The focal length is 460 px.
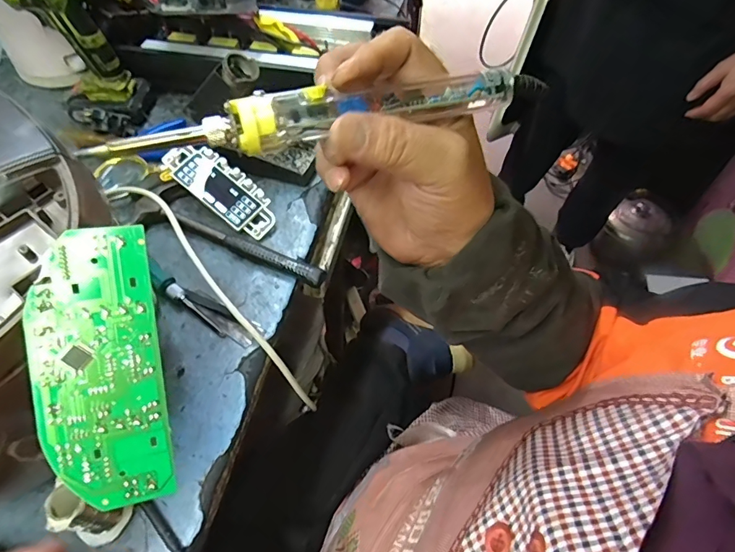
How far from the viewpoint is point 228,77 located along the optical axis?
0.521 meters

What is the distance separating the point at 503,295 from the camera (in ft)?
0.949

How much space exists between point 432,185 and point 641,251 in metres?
1.480

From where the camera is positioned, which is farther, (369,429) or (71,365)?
(369,429)

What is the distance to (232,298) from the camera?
0.503 m

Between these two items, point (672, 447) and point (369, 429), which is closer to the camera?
point (672, 447)

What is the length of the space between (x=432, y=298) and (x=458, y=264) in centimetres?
2.7

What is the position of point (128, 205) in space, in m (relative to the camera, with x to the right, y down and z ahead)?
(-0.303, -0.090, 0.577)

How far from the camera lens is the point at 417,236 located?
267 millimetres

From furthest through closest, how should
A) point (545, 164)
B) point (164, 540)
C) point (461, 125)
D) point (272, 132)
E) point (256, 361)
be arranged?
point (545, 164) > point (256, 361) > point (164, 540) > point (461, 125) > point (272, 132)

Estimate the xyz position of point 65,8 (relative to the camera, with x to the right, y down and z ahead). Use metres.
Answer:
(-0.369, -0.327, 0.557)

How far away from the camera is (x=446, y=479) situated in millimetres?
327

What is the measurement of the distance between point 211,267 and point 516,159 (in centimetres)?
113.9

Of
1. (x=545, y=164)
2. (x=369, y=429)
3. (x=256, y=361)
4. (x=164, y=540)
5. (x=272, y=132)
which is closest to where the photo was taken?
(x=272, y=132)

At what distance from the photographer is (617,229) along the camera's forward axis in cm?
145.5

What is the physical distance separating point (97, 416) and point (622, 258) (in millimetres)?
1586

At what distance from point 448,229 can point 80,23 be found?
1.959 feet

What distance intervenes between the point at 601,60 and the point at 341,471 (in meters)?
0.949

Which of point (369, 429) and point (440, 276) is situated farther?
point (369, 429)

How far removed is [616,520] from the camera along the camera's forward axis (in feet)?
0.627

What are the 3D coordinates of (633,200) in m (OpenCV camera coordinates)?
(0.870, -0.248, 1.491)

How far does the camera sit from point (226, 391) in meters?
0.442

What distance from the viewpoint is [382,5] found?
89.4cm
